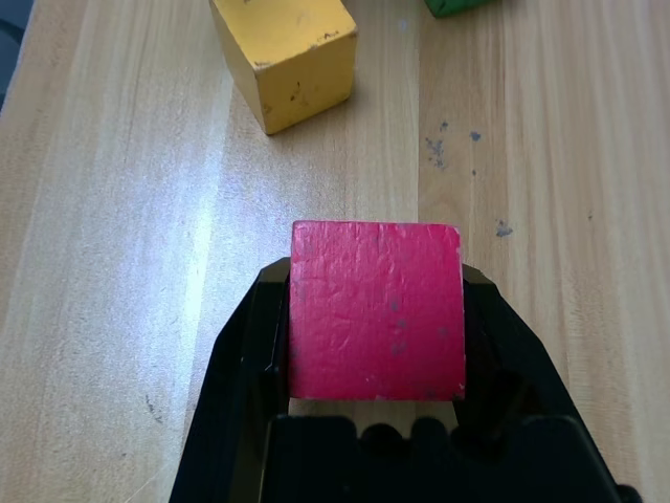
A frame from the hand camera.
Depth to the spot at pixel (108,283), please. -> That's 6.4 in.
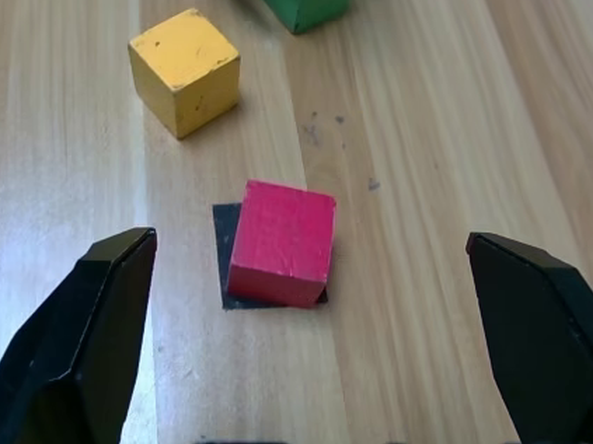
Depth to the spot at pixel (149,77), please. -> That's 10.7 in.
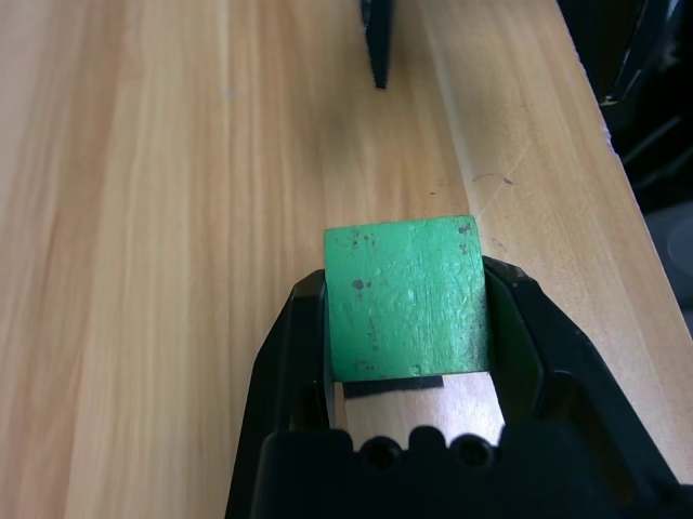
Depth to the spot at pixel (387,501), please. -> That's 2.2 in.
